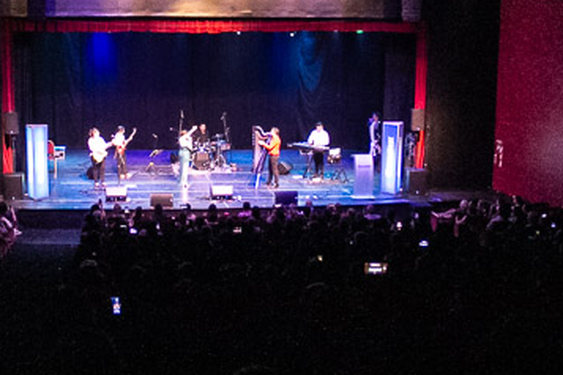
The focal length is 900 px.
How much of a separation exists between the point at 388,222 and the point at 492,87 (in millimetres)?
9072

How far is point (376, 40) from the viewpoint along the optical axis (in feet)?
80.8

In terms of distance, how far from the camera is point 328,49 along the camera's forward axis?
81.3 feet

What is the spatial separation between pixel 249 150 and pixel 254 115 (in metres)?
0.97

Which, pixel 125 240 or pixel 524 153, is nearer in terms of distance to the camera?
pixel 125 240

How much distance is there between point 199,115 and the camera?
24282 mm

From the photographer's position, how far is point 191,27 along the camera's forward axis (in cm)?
1832

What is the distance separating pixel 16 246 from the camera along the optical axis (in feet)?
47.2

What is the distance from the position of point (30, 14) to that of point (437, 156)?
889 cm

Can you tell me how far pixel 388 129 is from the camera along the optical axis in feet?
60.4

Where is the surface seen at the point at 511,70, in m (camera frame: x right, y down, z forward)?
(4.69, -2.41, 18.90)

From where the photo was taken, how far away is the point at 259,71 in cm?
2459

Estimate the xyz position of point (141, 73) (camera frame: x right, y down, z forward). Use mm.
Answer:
(-3752, -3057, 23825)

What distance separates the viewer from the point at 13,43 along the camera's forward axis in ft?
58.8

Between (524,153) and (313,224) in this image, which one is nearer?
(313,224)

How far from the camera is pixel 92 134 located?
18.3 metres

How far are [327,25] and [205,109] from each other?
630 centimetres

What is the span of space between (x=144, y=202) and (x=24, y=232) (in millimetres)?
2361

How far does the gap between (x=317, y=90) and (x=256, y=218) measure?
47.0ft

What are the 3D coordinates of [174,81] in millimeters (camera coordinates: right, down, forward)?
(-2886, -2863, 24035)
